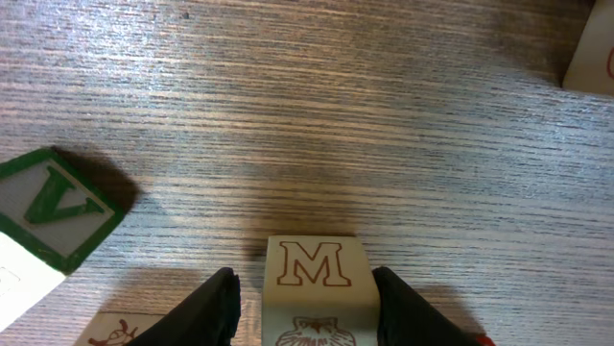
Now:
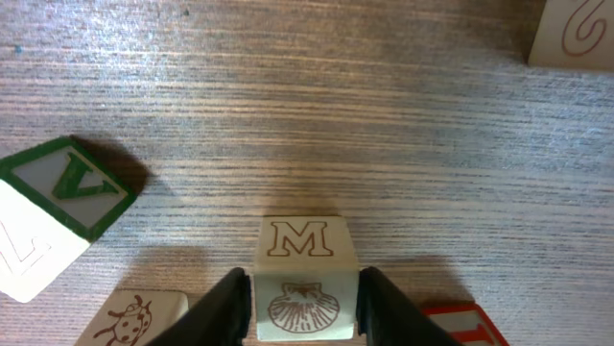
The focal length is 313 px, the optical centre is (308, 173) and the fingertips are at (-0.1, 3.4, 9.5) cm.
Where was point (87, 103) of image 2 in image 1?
[72, 111]
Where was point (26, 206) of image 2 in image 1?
out of view
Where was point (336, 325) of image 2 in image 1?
out of view
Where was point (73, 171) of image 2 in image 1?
[52, 189]
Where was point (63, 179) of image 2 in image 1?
[39, 198]
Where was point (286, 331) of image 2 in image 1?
out of view
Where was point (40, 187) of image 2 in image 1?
[10, 210]
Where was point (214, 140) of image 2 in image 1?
[212, 157]
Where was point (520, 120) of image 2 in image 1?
[549, 147]
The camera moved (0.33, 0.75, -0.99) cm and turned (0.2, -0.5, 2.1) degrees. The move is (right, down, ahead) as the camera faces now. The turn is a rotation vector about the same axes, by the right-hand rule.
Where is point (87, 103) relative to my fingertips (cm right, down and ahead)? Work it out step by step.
In image 1: (72, 111)
Lens distortion: small
Without the rotation = (72, 111) rotated by (-0.2, 0.5, -2.1) degrees = (74, 121)
Disparity in y = 121 − 103 = 18 px
Pixels from centre = 121 − 173 = -52 px
Depth = (focal length × move down − pixels from centre × move ahead) ÷ disparity = (313 × 0.75 − (-52) × (-0.99)) ÷ 18 = (234.75 − 51.48) ÷ 18 = 183.27 ÷ 18 = 10.2 cm
Right of the camera = (x − centre x) × depth ÷ focal length = (87 − 308) × 10.2 ÷ 313 = -7.2 cm
Down from the camera = (y − centre y) × depth ÷ focal length = (103 − 173) × 10.2 ÷ 313 = -2.3 cm
Offset = (right, down, depth) − fingertips = (-7.2, -2.3, 10.2) − (-0.1, 3.4, 9.5) = (-7.1, -5.7, 0.7) cm
Between the fingers? no
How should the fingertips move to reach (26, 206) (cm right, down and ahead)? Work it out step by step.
In image 1: out of view, so can't triangulate
Depth ≈ 7.7 cm
Right of the camera ≈ -7.1 cm
Down from the camera ≈ 0.8 cm
Offset = (right, down, depth) − fingertips = (-7.1, 0.8, 7.7) − (-0.1, 3.4, 9.5) = (-7.0, -2.6, -1.8) cm
Between the fingers? no
